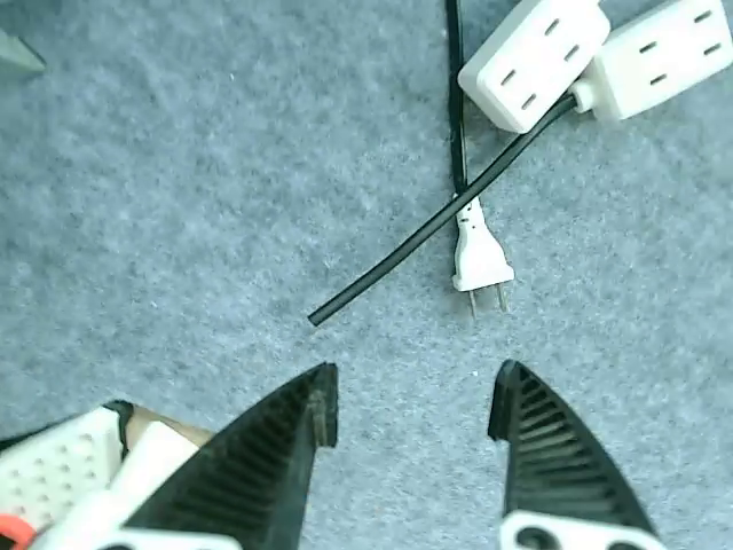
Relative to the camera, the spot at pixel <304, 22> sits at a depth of 18.4 cm.
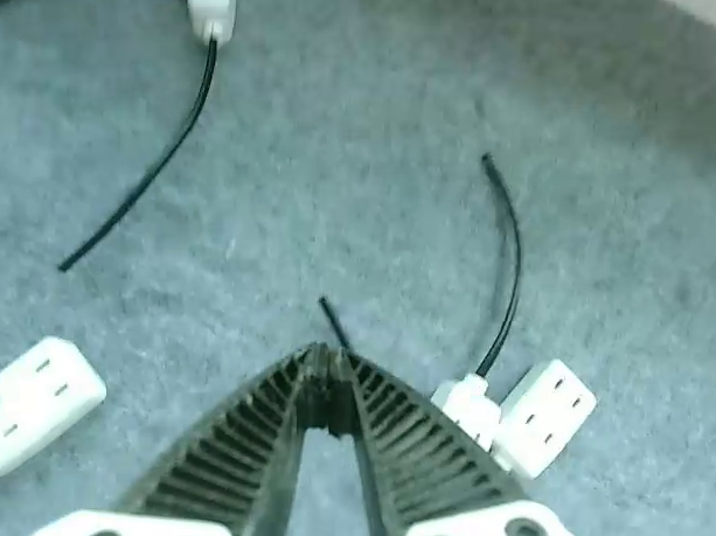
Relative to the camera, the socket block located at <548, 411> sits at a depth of 25.6 cm.
